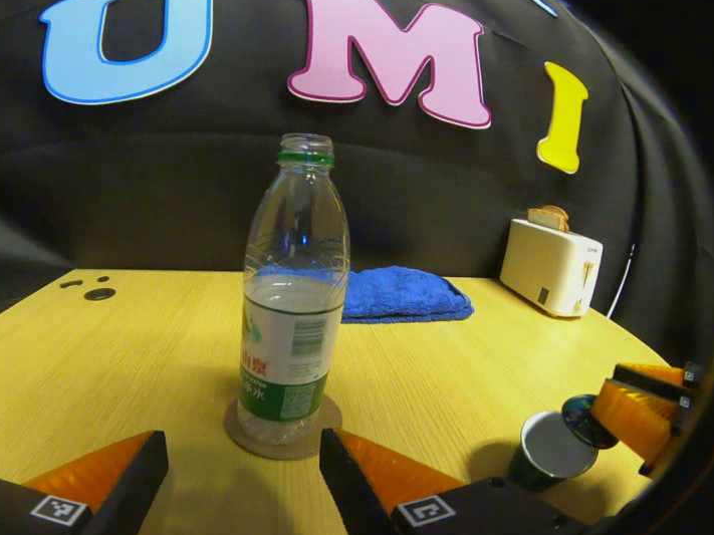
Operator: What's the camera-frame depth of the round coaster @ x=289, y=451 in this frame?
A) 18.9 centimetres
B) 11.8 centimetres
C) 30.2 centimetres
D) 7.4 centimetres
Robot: A
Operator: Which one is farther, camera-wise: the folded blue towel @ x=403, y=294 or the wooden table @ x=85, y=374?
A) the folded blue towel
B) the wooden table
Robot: A
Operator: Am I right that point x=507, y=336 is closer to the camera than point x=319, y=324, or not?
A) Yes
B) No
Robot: B
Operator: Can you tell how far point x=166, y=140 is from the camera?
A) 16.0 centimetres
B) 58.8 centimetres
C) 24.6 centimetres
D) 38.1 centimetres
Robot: D
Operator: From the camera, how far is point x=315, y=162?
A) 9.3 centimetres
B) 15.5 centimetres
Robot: B
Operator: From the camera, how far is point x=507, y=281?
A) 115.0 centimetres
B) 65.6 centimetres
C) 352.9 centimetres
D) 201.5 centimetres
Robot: B
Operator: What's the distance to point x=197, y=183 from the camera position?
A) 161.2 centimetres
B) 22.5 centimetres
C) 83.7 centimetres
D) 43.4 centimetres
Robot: D
